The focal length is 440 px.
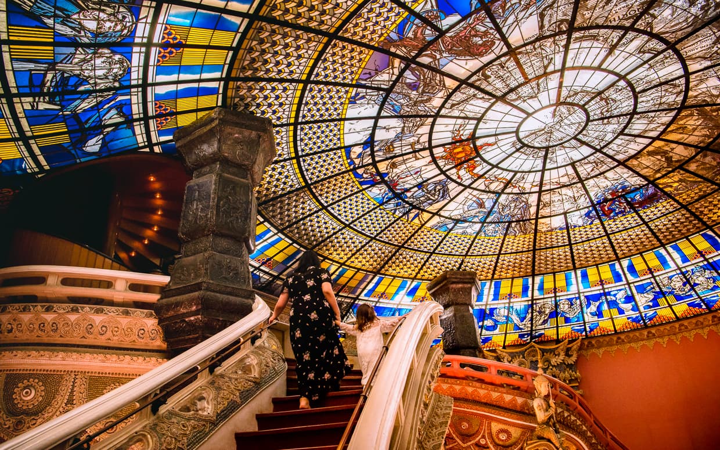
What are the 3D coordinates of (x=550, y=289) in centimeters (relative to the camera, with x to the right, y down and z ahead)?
(523, 177, 1217)

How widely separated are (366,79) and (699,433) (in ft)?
35.8

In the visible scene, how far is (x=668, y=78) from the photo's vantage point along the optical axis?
7.17m

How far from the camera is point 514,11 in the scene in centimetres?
606

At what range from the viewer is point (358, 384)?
486 centimetres

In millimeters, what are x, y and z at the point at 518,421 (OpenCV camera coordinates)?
(2751, 3399, 7691)

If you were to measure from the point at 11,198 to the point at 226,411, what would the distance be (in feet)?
17.0

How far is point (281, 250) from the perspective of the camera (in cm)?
985

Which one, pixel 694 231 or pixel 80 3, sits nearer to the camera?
pixel 80 3

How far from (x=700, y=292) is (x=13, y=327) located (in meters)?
13.3

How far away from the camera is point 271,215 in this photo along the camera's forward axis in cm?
889

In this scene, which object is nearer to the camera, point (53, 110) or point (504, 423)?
point (53, 110)

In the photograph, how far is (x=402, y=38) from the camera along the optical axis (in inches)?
244

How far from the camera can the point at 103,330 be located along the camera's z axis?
3.89 meters

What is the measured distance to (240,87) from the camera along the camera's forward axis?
20.7ft

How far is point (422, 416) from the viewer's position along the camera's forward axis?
362 centimetres

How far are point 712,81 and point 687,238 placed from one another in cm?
471

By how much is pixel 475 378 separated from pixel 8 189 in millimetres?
7615

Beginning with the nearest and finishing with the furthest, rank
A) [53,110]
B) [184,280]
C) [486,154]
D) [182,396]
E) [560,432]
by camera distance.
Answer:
[182,396] < [184,280] < [53,110] < [560,432] < [486,154]

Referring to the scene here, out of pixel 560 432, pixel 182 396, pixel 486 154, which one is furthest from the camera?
pixel 486 154

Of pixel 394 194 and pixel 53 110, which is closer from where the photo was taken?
pixel 53 110

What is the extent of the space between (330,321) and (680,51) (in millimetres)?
6819

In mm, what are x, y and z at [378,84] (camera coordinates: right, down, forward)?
(283, -2172, 6863)
